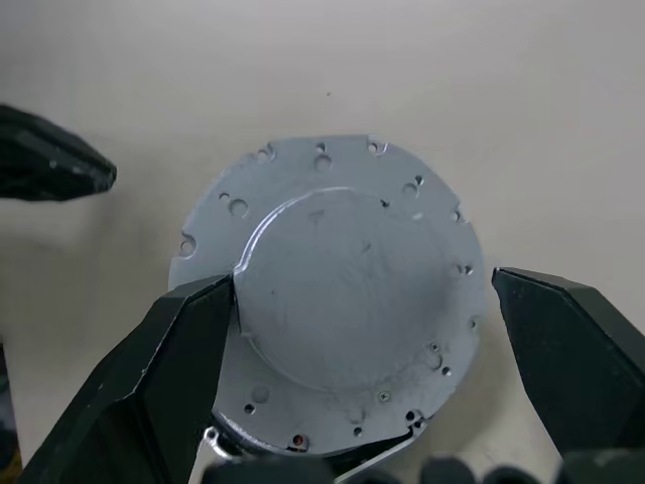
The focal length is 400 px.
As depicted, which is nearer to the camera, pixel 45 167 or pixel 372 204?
pixel 372 204

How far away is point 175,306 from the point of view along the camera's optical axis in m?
0.07

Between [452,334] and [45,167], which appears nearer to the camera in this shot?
[452,334]

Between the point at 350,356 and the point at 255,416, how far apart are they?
0.090 feet

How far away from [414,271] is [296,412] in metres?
0.05

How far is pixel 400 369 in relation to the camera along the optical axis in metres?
0.10

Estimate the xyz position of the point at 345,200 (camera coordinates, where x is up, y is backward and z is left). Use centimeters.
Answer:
(1.1, -10.2, -0.7)

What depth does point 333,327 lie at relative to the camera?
9.9cm

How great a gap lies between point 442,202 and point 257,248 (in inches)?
1.98

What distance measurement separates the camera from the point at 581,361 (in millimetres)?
70

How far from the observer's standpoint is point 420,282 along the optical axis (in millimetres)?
103

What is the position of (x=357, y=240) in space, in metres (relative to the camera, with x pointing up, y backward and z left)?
(0.000, -0.102, -0.010)

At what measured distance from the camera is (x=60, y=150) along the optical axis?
14.6 centimetres

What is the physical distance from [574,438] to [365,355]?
0.149ft

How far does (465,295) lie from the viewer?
0.349 ft

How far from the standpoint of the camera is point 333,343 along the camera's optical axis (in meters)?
0.10

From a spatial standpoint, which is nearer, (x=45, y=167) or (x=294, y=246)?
(x=294, y=246)

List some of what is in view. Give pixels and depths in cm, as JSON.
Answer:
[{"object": "lid", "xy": [348, 292], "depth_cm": 10.0}]
